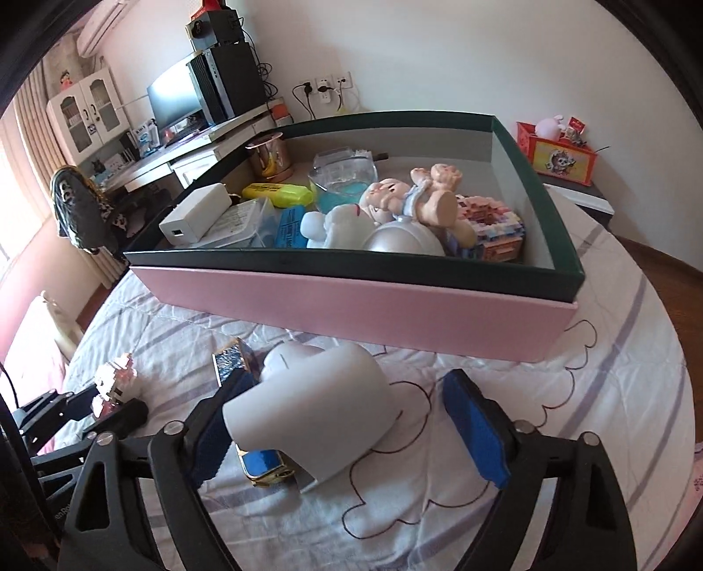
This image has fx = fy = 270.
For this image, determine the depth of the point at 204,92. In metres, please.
Around 0.765 m.
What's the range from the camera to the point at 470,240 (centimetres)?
Around 12.5 cm.
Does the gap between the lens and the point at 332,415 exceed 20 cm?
No
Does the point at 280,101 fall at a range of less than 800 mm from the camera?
No
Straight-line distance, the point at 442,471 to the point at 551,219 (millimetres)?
Roughly 120 mm in a straight line.
